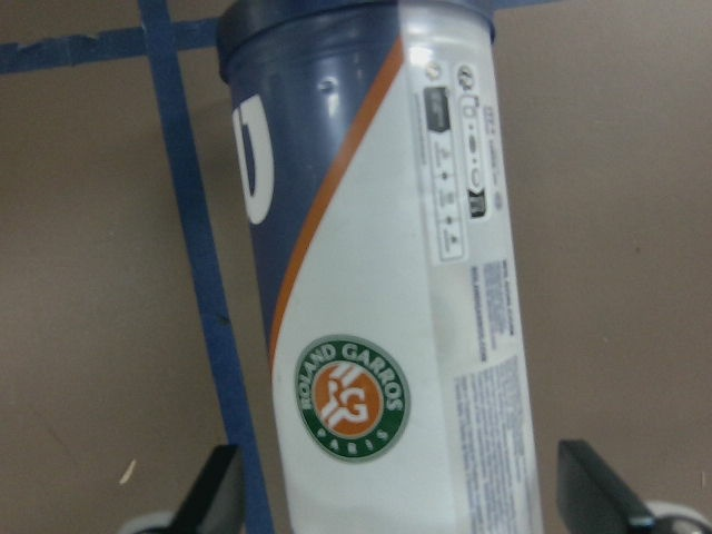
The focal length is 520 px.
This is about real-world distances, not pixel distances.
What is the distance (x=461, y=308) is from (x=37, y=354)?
0.144m

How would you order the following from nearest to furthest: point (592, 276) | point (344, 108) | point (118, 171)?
point (344, 108) → point (118, 171) → point (592, 276)

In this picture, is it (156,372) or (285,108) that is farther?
(156,372)

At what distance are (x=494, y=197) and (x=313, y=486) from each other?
7.8 centimetres

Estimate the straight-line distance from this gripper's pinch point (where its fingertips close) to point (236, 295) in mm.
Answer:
75

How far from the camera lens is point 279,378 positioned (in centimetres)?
11.9

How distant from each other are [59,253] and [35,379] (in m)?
0.043

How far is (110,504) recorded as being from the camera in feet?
0.577

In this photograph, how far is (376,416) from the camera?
11.0 cm

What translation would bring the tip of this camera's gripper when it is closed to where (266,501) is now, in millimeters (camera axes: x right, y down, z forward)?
(-44, 24, 22)

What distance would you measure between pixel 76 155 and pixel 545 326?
0.576 feet

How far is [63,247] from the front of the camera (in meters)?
0.171

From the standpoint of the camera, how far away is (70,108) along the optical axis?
169mm

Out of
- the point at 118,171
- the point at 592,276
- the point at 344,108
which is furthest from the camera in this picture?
the point at 592,276

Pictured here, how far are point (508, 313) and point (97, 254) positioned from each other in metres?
0.134

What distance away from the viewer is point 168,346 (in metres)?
0.176

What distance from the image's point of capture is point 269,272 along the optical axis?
0.384ft

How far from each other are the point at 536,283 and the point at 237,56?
0.133 meters

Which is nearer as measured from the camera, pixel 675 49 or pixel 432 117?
pixel 432 117

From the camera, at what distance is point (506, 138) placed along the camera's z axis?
0.621 ft

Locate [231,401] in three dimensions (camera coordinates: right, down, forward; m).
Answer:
(-0.044, 0.046, 0.180)

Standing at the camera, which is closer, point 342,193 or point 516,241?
point 342,193

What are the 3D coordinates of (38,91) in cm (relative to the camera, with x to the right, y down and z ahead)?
(-10.4, -5.8, 16.7)

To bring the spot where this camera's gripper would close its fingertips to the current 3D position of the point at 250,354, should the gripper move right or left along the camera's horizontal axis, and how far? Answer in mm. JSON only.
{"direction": "left", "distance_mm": 49}

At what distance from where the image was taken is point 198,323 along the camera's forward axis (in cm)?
17.7

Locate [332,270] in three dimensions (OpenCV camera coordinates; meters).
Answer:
(-0.005, 0.000, 0.108)

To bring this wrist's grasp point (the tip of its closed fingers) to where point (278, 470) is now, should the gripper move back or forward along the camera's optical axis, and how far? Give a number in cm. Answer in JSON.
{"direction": "forward", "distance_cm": 2.3}
